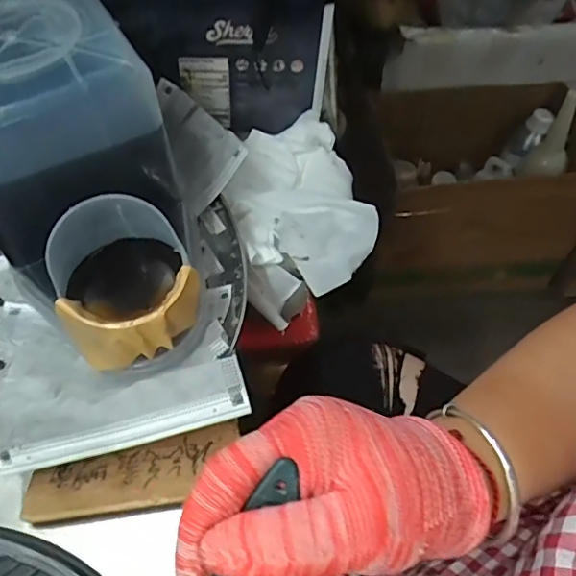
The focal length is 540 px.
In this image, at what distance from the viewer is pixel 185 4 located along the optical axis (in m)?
0.439

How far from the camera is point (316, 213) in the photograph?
48.9cm

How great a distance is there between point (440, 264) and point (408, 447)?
43.11 inches

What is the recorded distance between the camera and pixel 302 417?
0.674 feet

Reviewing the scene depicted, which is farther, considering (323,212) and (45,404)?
(323,212)

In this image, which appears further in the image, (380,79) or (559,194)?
(380,79)

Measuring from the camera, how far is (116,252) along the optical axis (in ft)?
1.272

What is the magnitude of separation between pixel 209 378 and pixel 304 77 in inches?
12.14

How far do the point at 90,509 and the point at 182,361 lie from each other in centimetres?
11.6

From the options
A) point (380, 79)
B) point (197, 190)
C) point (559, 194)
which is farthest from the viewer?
point (380, 79)

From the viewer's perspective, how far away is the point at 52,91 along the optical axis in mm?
314

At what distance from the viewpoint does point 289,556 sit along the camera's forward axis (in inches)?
7.01

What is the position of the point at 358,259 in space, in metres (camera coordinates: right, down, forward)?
(0.063, -0.025, 0.482)

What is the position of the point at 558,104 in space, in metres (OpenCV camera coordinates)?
(0.674, -0.459, 1.339)

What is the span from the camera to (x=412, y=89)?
119.0cm

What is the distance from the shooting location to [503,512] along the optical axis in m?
0.241

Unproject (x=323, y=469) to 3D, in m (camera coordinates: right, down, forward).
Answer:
(0.013, 0.067, 0.197)

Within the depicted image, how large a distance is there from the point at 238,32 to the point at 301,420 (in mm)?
383

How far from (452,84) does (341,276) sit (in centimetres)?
90.4

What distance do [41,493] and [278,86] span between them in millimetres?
401

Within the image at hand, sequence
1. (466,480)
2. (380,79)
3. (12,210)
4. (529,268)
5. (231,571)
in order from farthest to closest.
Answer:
1. (529,268)
2. (380,79)
3. (12,210)
4. (466,480)
5. (231,571)

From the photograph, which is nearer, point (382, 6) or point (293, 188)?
point (293, 188)

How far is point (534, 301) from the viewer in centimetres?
140.8
